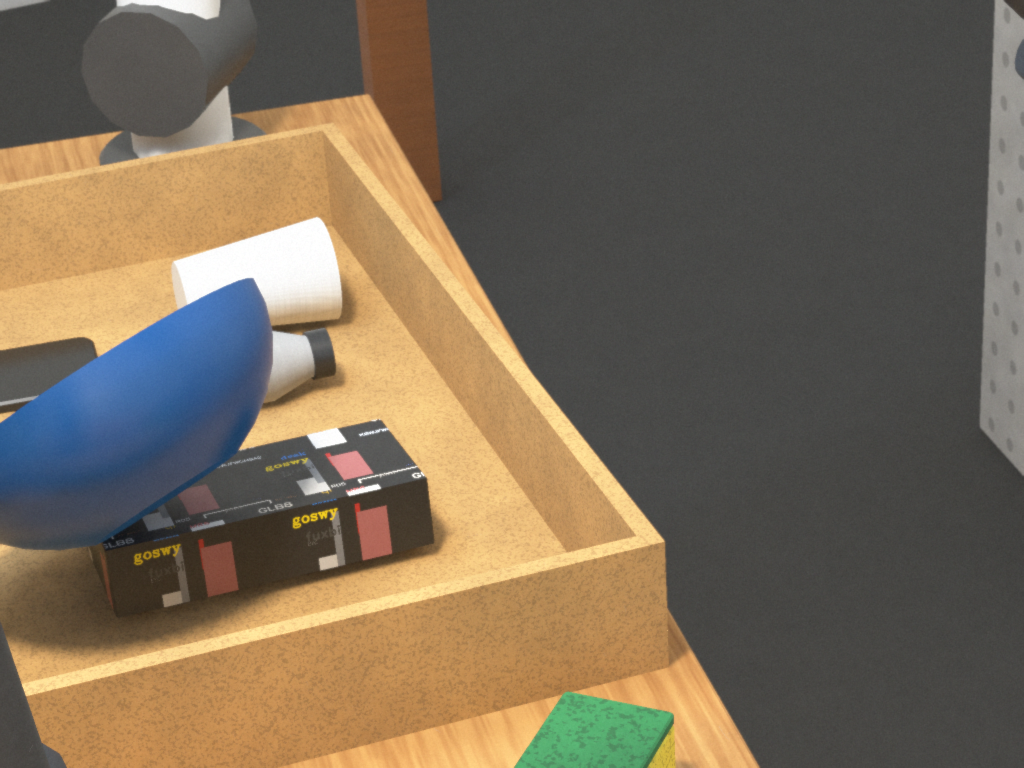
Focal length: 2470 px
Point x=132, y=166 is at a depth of 1.67 metres.
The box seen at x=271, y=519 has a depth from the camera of 1.31 metres.
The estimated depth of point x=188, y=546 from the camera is 1.30 metres.
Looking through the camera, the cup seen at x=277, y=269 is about 1.56 metres away.
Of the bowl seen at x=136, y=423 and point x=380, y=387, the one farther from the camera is point x=380, y=387.
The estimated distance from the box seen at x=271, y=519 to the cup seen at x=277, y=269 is 0.29 metres.
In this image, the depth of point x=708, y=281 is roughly 3.38 metres.
